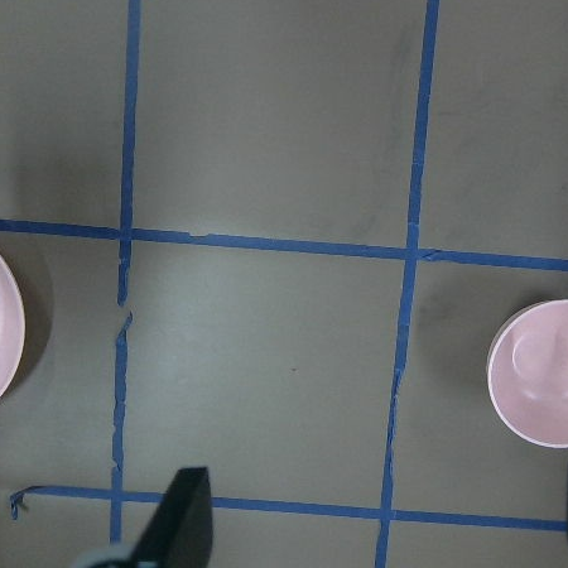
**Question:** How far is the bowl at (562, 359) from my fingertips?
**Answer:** 0.393 m.

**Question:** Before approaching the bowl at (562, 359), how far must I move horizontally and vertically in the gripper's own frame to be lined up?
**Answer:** Right 0.176 m and down 0.058 m.

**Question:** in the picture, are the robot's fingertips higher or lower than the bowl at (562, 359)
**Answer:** Lower.

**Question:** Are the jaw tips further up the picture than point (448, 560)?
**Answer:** Yes.

